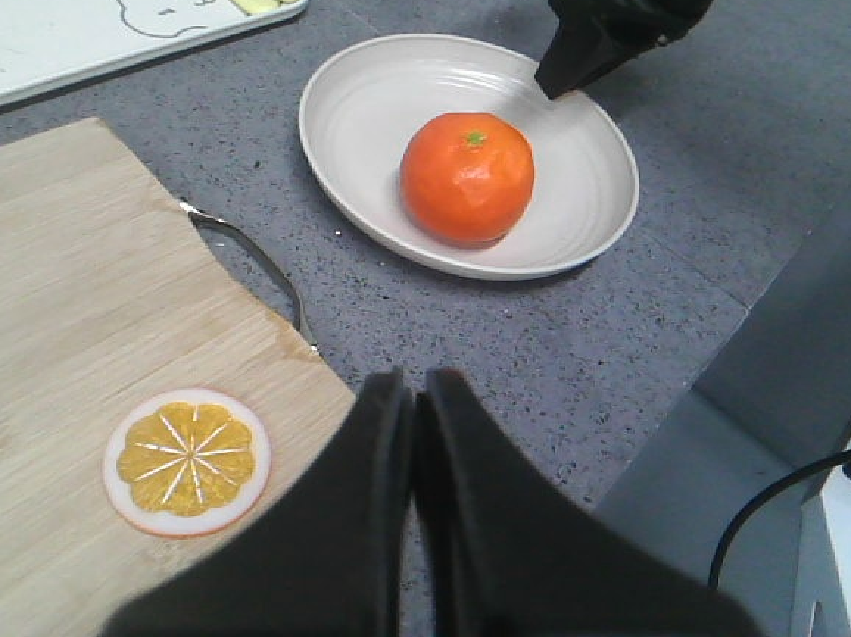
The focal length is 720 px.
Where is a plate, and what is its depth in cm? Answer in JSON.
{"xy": [385, 86], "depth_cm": 46.1}
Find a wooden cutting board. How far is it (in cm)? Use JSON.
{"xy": [90, 305], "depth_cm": 30.5}
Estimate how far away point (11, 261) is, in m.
0.31
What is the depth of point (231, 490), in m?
0.26
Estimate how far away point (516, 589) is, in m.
0.06
